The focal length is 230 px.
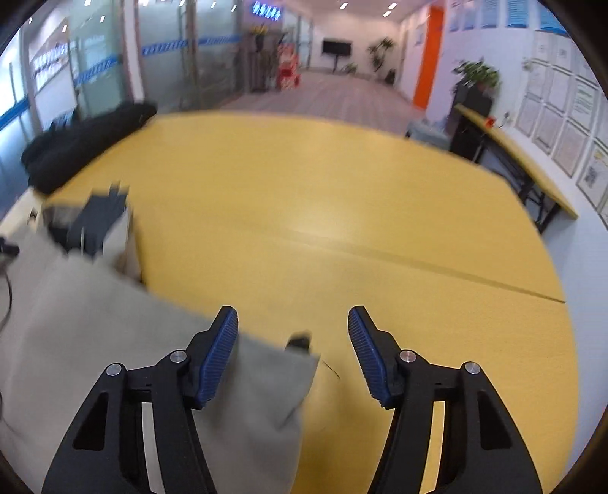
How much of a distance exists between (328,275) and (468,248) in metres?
0.168

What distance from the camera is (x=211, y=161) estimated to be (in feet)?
0.937

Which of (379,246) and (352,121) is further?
(352,121)

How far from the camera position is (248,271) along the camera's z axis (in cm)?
17.9

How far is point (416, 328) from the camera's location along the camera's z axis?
149 mm

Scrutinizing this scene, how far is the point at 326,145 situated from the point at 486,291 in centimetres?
28.8

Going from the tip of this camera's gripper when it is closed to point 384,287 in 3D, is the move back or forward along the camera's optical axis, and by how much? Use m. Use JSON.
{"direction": "forward", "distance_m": 0.043}

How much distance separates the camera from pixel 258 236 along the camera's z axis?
7.95 inches

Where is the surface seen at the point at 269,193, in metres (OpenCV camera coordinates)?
(-0.026, -0.058, 0.241)

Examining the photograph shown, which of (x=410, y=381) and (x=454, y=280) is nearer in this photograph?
(x=410, y=381)

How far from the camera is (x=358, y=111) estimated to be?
8.897 feet

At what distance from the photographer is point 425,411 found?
0.141 ft

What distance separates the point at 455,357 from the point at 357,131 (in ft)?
1.268

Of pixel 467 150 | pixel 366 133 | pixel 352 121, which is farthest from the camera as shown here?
pixel 352 121

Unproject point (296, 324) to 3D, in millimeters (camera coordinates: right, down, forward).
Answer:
(1, 51, 152)

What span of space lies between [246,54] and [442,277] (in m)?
4.062

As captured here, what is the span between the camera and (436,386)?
0.181 ft

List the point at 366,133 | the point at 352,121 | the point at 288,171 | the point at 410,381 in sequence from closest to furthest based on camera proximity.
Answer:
the point at 410,381 < the point at 288,171 < the point at 366,133 < the point at 352,121

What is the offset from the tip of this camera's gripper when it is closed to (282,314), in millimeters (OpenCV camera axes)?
(-9, 8, 27)

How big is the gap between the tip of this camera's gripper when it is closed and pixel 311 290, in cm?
4.2

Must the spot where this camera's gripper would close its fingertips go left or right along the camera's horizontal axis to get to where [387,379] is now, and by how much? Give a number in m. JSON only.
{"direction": "right", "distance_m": 0.029}

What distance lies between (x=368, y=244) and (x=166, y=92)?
2.693 metres

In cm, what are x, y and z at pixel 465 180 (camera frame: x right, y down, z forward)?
(28.8, -11.6, 30.4)

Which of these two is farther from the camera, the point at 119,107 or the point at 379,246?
the point at 119,107

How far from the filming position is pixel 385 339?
8.3 cm

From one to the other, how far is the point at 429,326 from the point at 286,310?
11.0 centimetres

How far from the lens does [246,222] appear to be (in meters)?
0.213
